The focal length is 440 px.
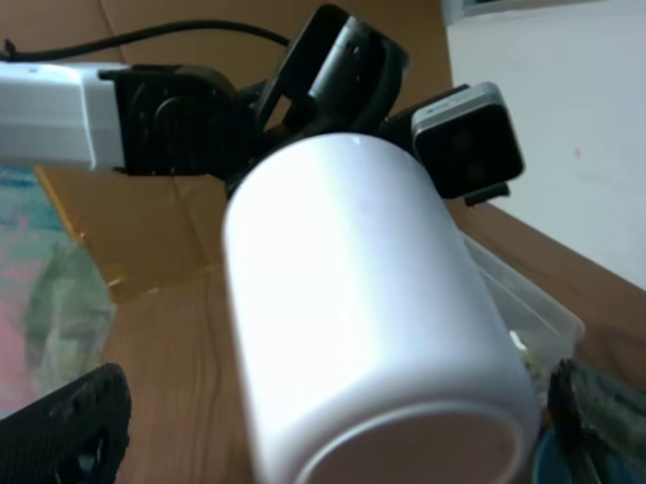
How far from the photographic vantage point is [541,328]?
480 mm

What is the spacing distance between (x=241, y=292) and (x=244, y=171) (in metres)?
0.137

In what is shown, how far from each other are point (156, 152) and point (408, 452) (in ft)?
0.664

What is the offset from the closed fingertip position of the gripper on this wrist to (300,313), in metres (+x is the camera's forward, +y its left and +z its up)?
(0.008, 0.007, 0.017)

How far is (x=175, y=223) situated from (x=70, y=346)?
1.254 feet

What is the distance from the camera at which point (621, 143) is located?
0.536 m

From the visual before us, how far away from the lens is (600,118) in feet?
1.818

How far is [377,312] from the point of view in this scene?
0.097m

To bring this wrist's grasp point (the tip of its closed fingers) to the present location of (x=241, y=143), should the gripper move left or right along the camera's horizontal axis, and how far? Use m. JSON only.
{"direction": "left", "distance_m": 0.046}

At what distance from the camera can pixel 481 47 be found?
2.508 feet

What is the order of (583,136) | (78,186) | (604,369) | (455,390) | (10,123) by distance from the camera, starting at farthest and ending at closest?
(78,186) → (583,136) → (604,369) → (10,123) → (455,390)

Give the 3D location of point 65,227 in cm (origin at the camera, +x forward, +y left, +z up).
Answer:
(88.6, 52.0, 2.9)

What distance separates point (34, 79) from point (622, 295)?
2.211 feet

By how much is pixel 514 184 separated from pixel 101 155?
0.739 m

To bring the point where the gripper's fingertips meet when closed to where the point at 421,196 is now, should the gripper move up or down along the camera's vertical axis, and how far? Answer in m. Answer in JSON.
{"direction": "up", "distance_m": 0.048}

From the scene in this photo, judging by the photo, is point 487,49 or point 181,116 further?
point 487,49

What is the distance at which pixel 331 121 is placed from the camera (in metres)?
0.253

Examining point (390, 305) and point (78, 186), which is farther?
point (78, 186)

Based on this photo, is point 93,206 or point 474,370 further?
point 93,206

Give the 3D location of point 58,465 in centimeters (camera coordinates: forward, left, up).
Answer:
(7.5, 4.5, -3.9)

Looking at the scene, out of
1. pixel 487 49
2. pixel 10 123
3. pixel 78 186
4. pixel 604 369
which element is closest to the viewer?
pixel 10 123

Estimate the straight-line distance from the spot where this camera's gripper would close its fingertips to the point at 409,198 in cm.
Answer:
6.2

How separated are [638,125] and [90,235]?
0.927 metres

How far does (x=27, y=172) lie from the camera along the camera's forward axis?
84.1cm

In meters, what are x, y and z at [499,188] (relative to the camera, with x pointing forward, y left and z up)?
(0.206, -0.084, 0.025)

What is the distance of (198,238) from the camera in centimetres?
91.5

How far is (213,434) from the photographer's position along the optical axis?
54.5 cm
